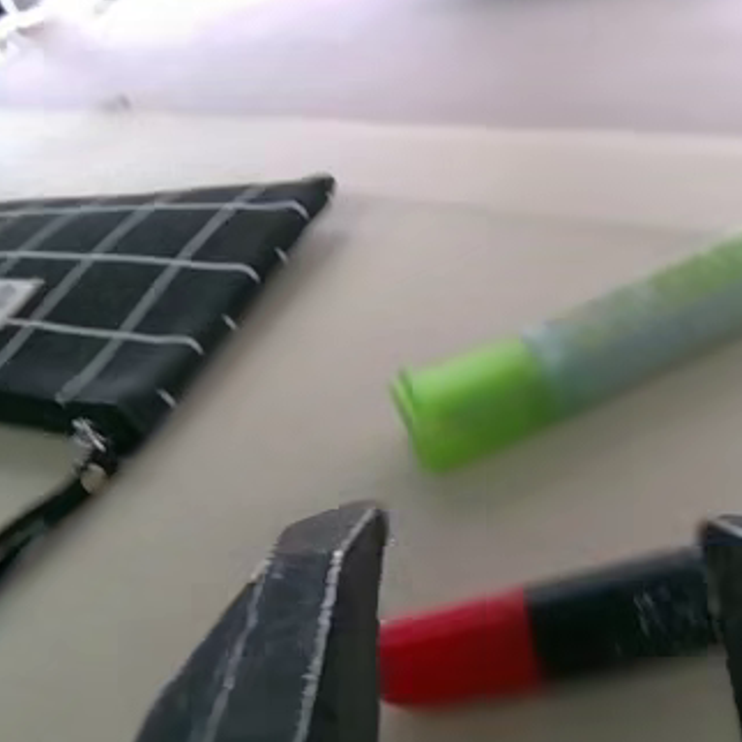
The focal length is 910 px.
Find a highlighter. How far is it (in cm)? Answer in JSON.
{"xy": [614, 342], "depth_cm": 21.0}
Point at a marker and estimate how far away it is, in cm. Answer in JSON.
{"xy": [637, 611], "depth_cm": 16.2}
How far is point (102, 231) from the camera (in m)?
0.34
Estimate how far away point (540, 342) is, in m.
0.21
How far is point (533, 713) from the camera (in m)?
0.17
